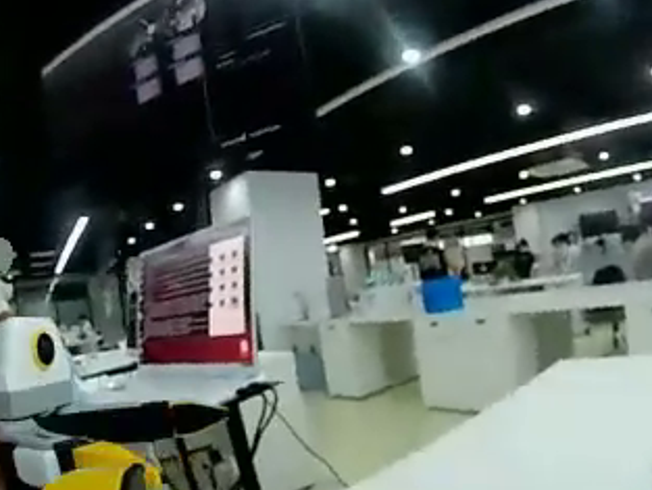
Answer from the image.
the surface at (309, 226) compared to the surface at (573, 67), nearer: The surface at (573, 67).
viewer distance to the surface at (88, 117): 0.74 metres.
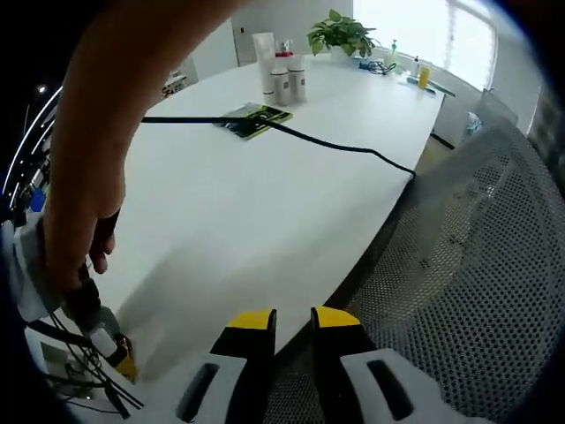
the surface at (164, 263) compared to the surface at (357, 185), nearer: The surface at (164, 263).
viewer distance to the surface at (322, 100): 0.38 metres.
